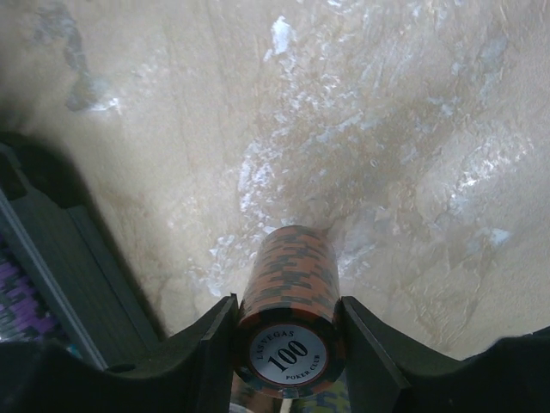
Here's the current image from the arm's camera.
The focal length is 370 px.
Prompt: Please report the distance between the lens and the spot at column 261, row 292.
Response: roughly 5.2 inches

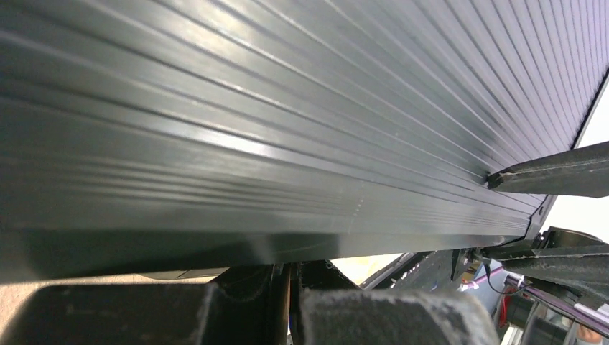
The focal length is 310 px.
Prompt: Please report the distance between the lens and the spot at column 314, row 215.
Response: roughly 2.8 inches

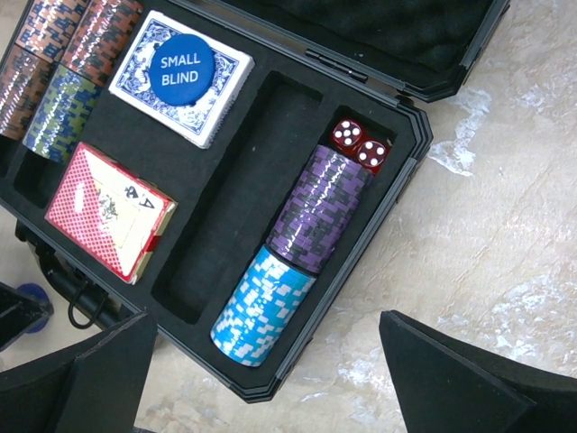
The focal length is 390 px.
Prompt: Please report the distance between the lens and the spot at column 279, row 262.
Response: roughly 9.0 inches

